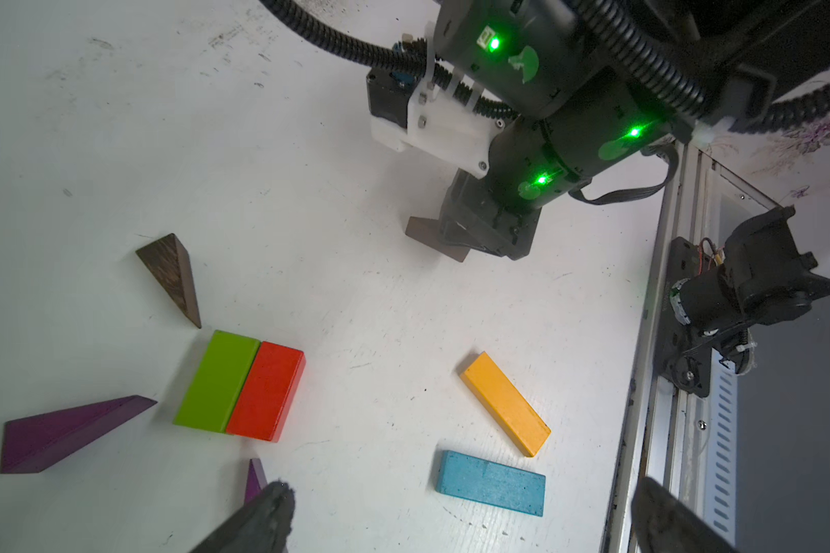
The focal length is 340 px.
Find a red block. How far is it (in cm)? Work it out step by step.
Pixel: (268, 392)
Edges: (244, 384), (291, 402)
Apparent span = √((291 − 244)² + (402 − 384)²) = 50 px
Actual span ≈ 3.3 cm
Distance = focal length × actual span ÷ apparent span = 340 × 3.3 ÷ 50 = 22.4 cm
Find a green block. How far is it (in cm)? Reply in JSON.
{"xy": [216, 380], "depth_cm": 22.9}
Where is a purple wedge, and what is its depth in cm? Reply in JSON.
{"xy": [66, 431], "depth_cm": 19.7}
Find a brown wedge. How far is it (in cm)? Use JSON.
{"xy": [173, 275], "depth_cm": 24.8}
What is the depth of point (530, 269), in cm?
38.2
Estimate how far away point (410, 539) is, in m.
0.256
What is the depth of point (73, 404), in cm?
22.4
